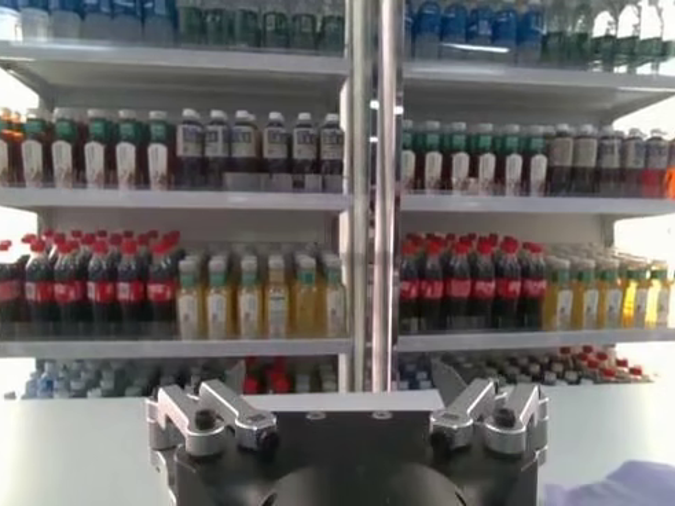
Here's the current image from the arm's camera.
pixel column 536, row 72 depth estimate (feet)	4.1
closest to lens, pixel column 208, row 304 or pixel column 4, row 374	pixel column 208, row 304
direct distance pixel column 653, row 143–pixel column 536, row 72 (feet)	1.3
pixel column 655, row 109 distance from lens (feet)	5.2
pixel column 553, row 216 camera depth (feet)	5.4
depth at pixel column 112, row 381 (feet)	3.8
